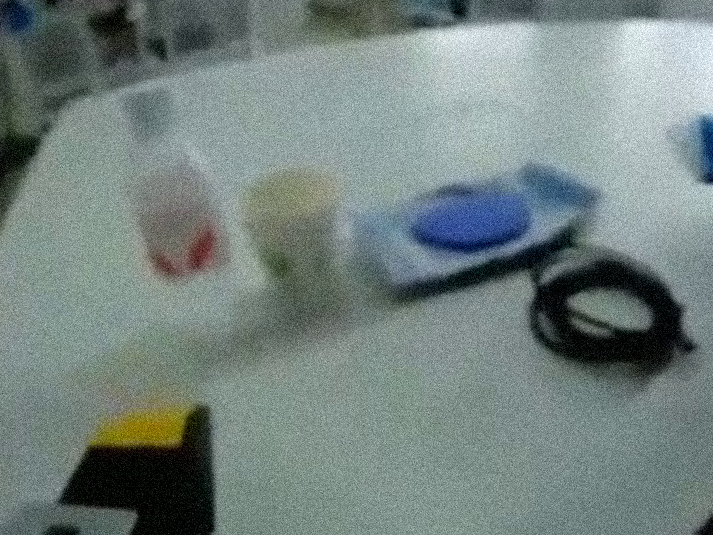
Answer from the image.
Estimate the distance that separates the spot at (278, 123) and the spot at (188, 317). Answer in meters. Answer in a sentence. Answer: As the crow flies, the spot at (278, 123) to the spot at (188, 317) is 0.404 metres.
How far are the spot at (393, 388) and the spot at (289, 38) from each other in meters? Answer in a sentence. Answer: In the real scene, the spot at (393, 388) and the spot at (289, 38) are separated by 3.169 metres, point to point.
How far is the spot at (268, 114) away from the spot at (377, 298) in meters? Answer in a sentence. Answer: The distance separating the spot at (268, 114) and the spot at (377, 298) is roughly 0.466 metres.
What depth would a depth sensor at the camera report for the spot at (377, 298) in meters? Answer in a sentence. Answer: In camera coordinates, the spot at (377, 298) has a depth of 0.365 metres.
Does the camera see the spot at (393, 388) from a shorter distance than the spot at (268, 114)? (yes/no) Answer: Yes.
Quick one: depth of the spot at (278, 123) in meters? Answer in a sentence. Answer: Relative to the camera, the spot at (278, 123) sits at a depth of 0.688 metres.
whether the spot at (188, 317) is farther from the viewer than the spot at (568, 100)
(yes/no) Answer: No.
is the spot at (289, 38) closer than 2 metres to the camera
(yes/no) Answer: No.
